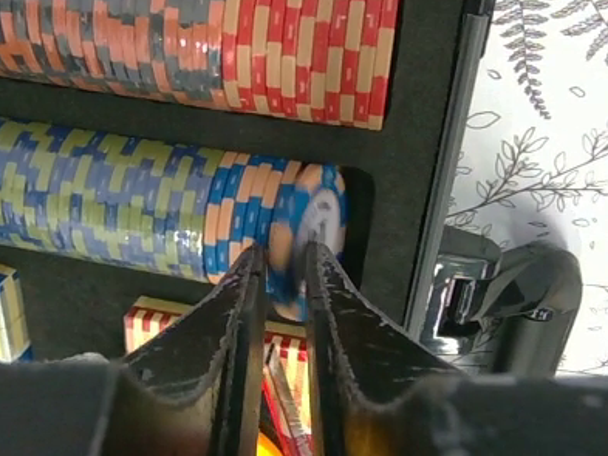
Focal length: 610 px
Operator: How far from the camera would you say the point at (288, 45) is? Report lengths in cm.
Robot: The point at (288, 45) appears at a camera distance of 12.6 cm.
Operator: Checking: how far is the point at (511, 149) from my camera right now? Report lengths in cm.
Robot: The point at (511, 149) is at a depth of 19.9 cm.
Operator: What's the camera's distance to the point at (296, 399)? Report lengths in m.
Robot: The point at (296, 399) is at a depth of 0.182 m.
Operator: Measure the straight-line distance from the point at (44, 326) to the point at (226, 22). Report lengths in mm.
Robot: The point at (226, 22) lies at a distance from the point at (44, 326) of about 127 mm.
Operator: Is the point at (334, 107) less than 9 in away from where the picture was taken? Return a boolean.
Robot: true
